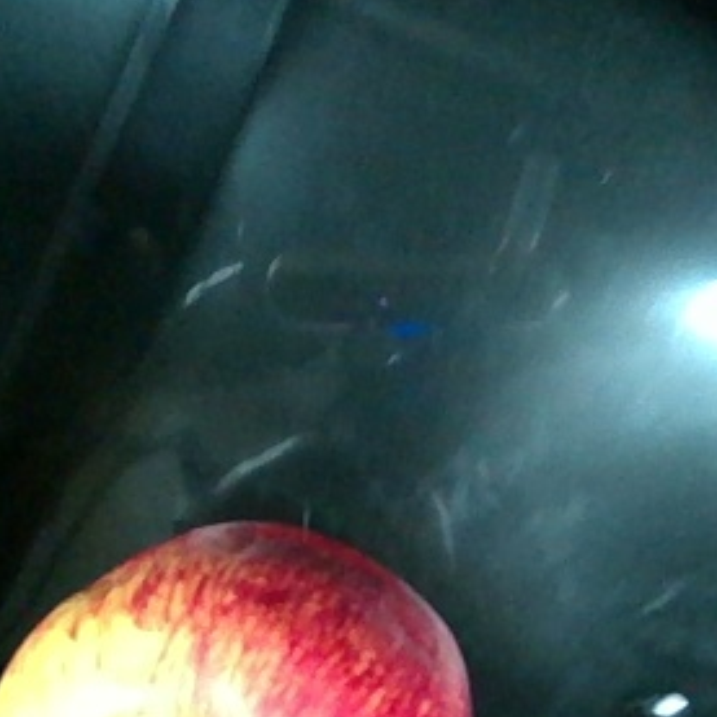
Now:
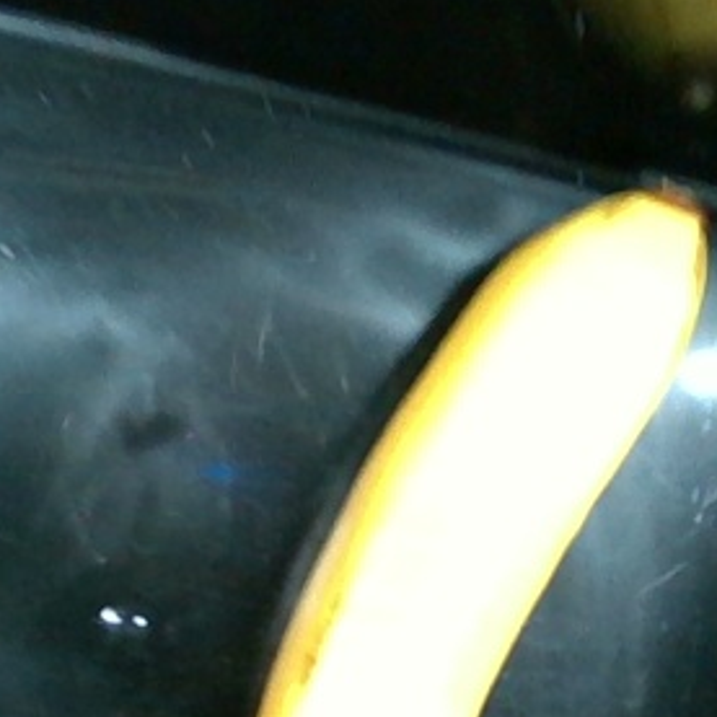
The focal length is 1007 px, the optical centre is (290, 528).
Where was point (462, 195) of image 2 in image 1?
out of view
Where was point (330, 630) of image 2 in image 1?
out of view
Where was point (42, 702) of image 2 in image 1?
out of view
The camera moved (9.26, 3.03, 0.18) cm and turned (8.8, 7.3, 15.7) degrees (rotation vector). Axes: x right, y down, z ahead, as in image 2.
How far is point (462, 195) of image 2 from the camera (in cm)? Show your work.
Same point in image 1: out of view, so can't triangulate
Depth by eye ≈ 19.5 cm
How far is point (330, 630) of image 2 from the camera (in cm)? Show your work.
Same point in image 1: out of view, so can't triangulate
Depth by eye ≈ 16.2 cm
